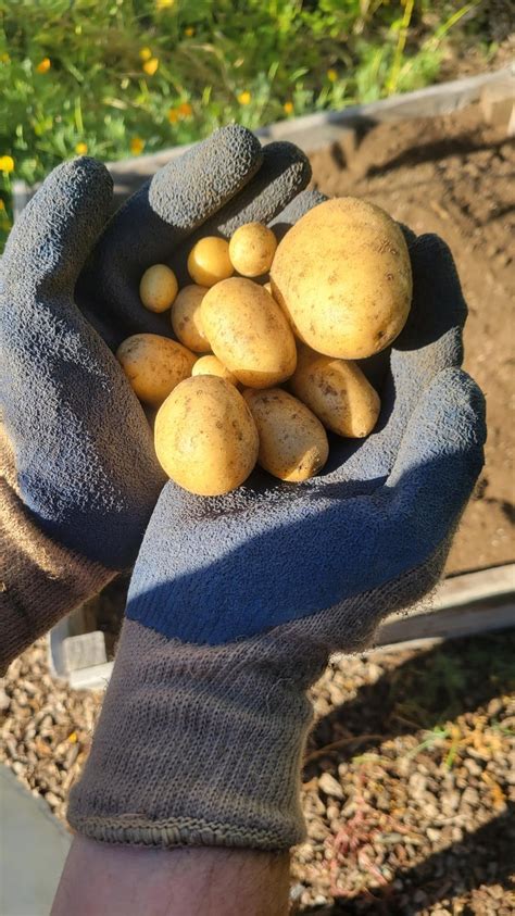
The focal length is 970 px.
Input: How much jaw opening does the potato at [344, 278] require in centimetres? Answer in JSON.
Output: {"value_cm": 5.3}
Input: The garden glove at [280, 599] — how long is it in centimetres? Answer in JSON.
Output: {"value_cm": 21.8}
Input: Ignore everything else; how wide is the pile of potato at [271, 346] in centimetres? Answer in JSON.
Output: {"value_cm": 10.7}
